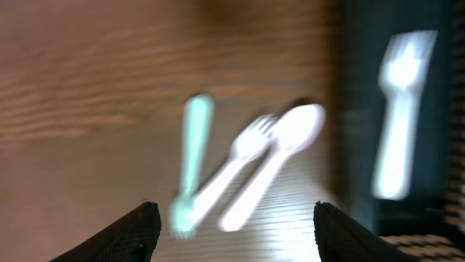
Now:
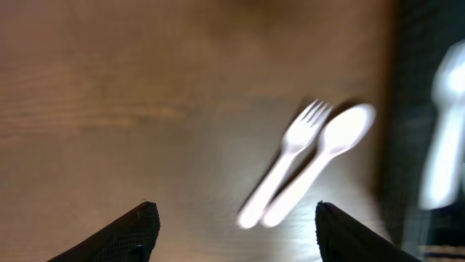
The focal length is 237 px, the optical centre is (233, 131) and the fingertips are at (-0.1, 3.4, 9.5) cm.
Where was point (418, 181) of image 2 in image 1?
[370, 175]
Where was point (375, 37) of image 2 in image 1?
[318, 36]
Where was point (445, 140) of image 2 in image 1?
[395, 129]
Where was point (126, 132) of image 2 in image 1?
[77, 143]
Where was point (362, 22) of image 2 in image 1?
[304, 23]
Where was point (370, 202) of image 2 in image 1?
[330, 198]
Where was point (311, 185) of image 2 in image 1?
[269, 185]
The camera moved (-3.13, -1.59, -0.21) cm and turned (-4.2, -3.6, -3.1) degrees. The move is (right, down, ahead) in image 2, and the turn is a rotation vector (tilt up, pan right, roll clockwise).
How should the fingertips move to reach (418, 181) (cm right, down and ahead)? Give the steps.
Same point in image 1: (370, 175)
Lens distortion: small
Corrected for the turn = (370, 175) rotated by (4.2, 3.6, 3.1) degrees = (387, 167)
Disparity in x = 387 - 418 = -31 px
Pixels from centre = 387 - 233 = 154 px
Depth = (focal length × move right - pixels from centre × move ahead) / disparity = (237 × (-3.13) - 154 × (-0.21)) / (-31) = (-741.81 - (-32.34)) / (-31) = -709.47 / (-31) = 22.9 cm
Right of the camera ≈ 18.1 cm
Down from the camera ≈ 4.9 cm
From the fingertips = (right, down, depth) - fingertips = (18.1, 4.9, 22.9) - (-0.1, 3.4, 9.5) = (18.2, 1.5, 13.4) cm
Is that point where the fingertips would close? no
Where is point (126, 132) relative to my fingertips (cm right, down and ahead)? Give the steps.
Same point in image 1: (77, 143)
Lens distortion: small
Corrected for the turn = (77, 143) rotated by (4.2, 3.6, 3.1) degrees = (98, 118)
Disparity in x = 98 - 126 = -28 px
Pixels from centre = 98 - 233 = -135 px
Depth = (focal length × move right - pixels from centre × move ahead) / disparity = (237 × (-3.13) - (-135) × (-0.21)) / (-28) = (-741.81 - 28.35) / (-28) = -770.16 / (-28) = 27.5 cm
Right of the camera = (x - centre x) × depth / focal length = (126 - 233) × 27.5 / 237 = -12.4 cm
Down from the camera = (y - centre y) × depth / focal length = (132 - 131) × 27.5 / 237 = 0.1 cm
From the fingertips = (right, down, depth) - fingertips = (-12.4, 0.1, 27.5) - (-0.1, 3.4, 9.5) = (-12.3, -3.3, 18.0) cm
Is that point where the fingertips would close? no
